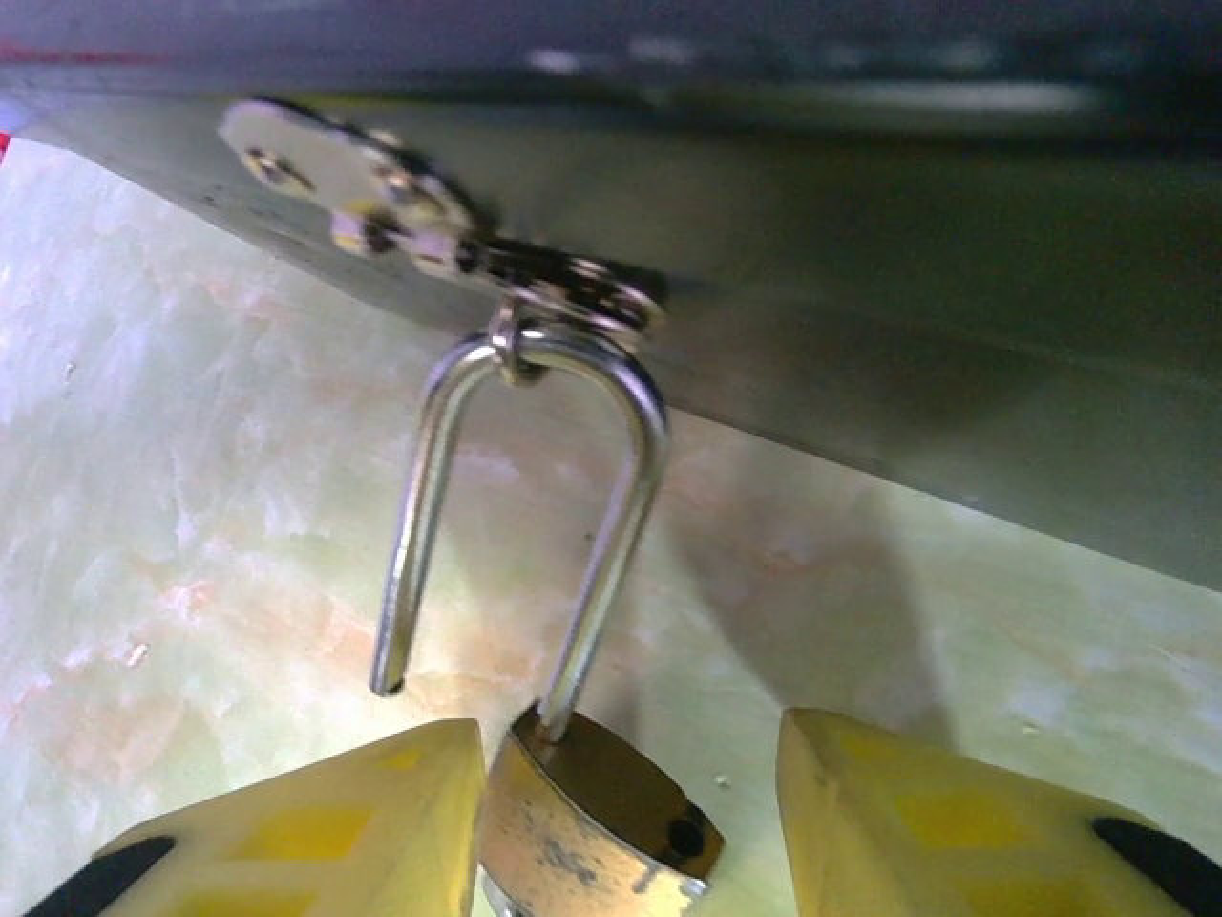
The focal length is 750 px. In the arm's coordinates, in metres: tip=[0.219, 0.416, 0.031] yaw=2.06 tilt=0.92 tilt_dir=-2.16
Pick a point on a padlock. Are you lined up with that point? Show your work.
Padlock: at (592, 826)
Going straight down, the gripper lands at: (636, 750)
Error right in the picture ≈ -0.002 m
Error up in the picture ≈ -0.009 m
Picture right, in the arm's axes = (cos(yaw), sin(yaw)) = (cos(2.06), sin(2.06)) = (-0.470, 0.883)
Picture up, in the arm's axes = (-sin(yaw), cos(yaw)) = (-0.883, -0.470)
Move = error right · picture right + error up · picture up = -0.002 · (-0.470, 0.883) + (-0.009) · (-0.883, -0.470) = (0.009, 0.002) m
New position = tip + move = (0.219, 0.416) + (0.009, 0.002) = (0.228, 0.418) m
Length of the move = √(0.009² + 0.002²) = 0.009 m
Lined up (within 0.02 m)? 0.009 < 0.02, so yes
